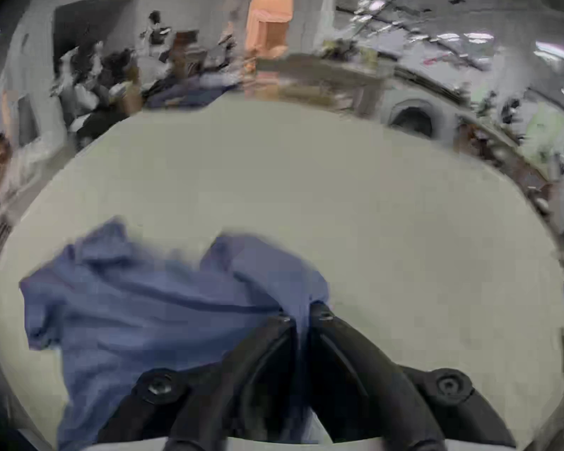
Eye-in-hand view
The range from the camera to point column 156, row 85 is 2160 mm.
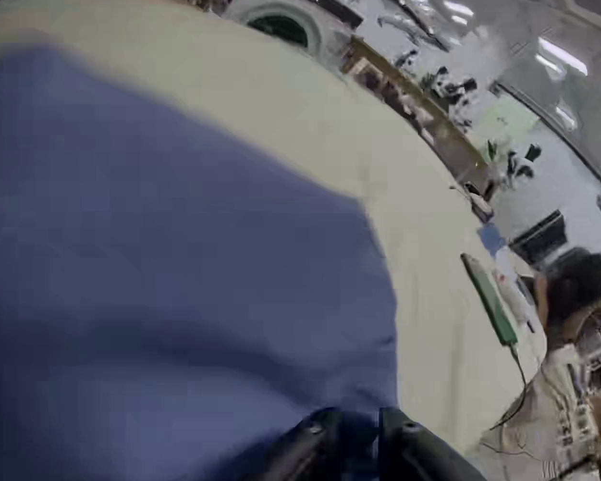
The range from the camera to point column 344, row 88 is 662 mm.
